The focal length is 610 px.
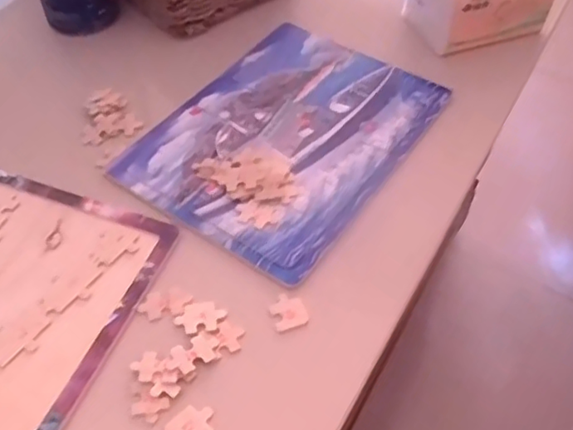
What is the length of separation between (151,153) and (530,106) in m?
1.43

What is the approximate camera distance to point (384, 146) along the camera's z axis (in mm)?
586

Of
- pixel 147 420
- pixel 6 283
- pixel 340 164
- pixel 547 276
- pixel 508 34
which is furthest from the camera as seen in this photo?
pixel 547 276

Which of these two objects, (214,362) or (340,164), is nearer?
(214,362)

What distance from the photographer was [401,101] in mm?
644

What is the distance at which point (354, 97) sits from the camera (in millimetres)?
645

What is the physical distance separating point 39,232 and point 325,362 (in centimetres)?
27.1

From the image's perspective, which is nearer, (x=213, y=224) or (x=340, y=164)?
(x=213, y=224)

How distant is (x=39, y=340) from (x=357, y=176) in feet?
0.99

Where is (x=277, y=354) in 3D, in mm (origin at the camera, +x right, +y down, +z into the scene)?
(-7, 105, 460)

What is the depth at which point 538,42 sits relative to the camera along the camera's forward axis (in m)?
0.71

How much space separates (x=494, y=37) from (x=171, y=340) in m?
0.48

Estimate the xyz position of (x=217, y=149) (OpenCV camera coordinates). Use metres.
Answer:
(-0.066, -0.063, 0.587)

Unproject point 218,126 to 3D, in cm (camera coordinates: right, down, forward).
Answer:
(-6.7, -8.7, 60.4)

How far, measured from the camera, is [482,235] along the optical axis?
122.1 centimetres

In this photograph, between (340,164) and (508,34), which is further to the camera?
(508,34)

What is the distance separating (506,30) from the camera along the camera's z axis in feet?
2.19

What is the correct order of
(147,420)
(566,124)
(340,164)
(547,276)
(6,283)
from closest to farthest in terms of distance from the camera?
(147,420), (6,283), (340,164), (547,276), (566,124)

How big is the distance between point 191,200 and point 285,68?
8.35 inches

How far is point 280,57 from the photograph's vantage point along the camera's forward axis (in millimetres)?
676

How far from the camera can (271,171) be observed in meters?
0.56

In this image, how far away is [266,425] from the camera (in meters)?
0.43

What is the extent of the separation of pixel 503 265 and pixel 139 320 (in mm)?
924
